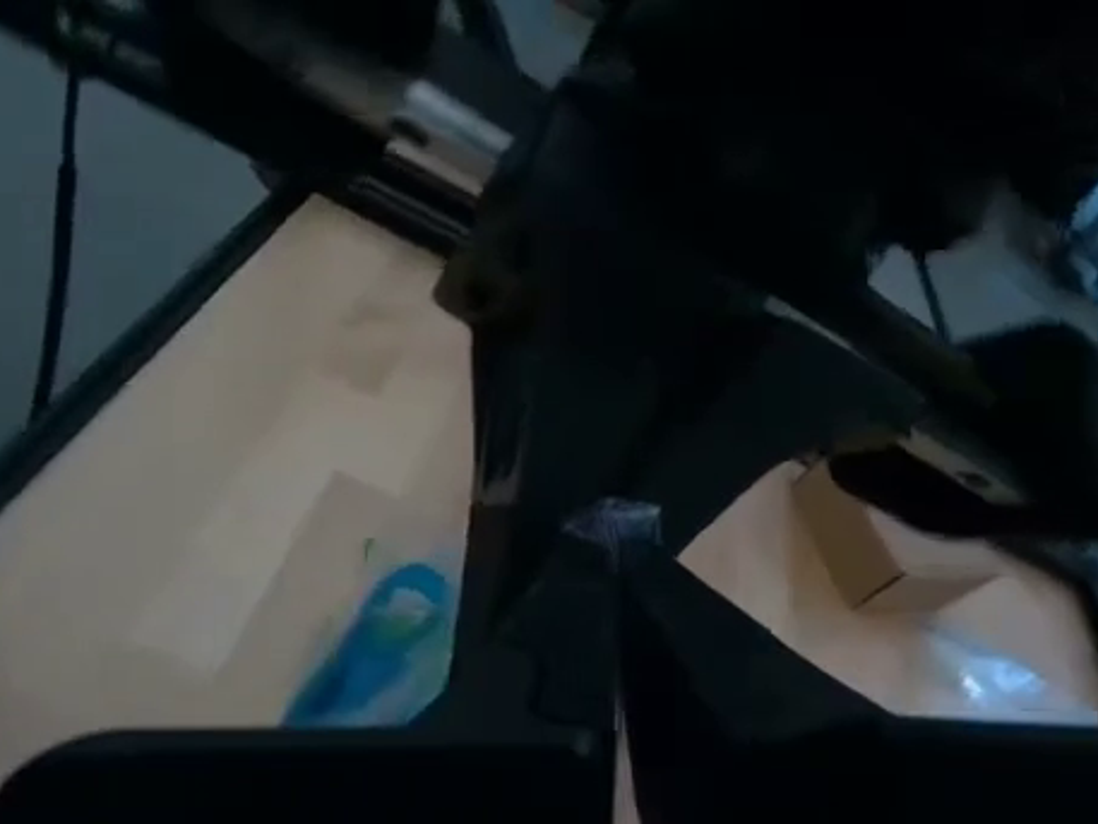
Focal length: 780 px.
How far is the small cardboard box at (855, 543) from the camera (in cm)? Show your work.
True size ≈ 12.4 cm
Edges: (797, 513), (960, 597)
Size in pixels = √((960 - 797)² + (597 - 513)²) = 183 px
Depth = focal length × true size / size in pixels = 780 × 12.4 / 183 = 52.9 cm
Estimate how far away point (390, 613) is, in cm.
39.4
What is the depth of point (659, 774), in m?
0.077
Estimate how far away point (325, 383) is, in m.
0.474
